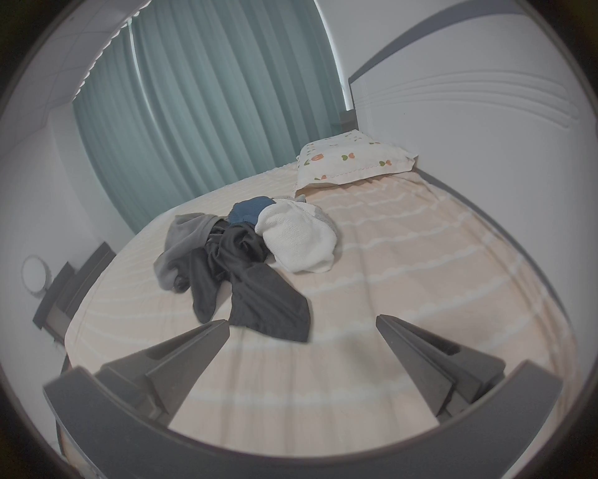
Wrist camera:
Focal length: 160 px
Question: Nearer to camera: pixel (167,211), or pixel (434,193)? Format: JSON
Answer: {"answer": "pixel (434,193)"}

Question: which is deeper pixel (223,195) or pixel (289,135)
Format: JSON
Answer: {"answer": "pixel (289,135)"}

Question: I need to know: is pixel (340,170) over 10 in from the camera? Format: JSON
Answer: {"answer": true}

